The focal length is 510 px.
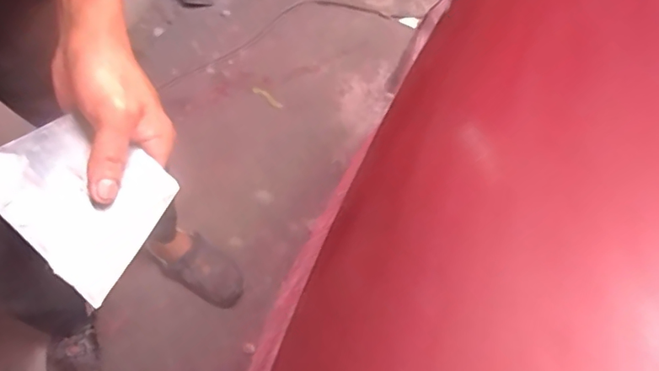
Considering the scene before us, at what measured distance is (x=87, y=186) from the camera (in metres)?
0.35

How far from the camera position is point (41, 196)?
33.8cm

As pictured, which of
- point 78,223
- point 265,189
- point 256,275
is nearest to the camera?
point 78,223

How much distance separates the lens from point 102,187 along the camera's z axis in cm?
33.7

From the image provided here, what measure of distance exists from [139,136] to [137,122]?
0.41 inches

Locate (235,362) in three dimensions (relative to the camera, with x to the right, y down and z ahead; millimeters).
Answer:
(-207, 388, 1097)

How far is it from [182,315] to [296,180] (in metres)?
0.45

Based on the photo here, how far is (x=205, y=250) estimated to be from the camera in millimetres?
1185

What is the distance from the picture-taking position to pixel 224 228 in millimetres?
1295

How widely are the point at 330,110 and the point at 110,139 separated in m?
1.13

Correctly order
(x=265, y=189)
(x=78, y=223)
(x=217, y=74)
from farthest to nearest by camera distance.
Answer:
(x=217, y=74), (x=265, y=189), (x=78, y=223)

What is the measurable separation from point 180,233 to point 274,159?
1.109ft

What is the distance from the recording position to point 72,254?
0.33 metres

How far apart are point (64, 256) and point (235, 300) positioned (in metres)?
0.83

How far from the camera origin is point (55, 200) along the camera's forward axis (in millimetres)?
340

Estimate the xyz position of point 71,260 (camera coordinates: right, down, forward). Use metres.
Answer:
(-0.175, 0.051, 0.330)

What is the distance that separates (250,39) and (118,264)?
1.30 metres

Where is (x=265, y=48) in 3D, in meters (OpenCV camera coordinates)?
(-0.194, -0.411, 1.535)

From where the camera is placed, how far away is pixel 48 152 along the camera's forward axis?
34.6cm

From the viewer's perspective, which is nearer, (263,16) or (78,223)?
(78,223)

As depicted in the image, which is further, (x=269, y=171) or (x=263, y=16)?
(x=263, y=16)

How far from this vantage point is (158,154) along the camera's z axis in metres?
0.37

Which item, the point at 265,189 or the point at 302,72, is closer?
the point at 265,189
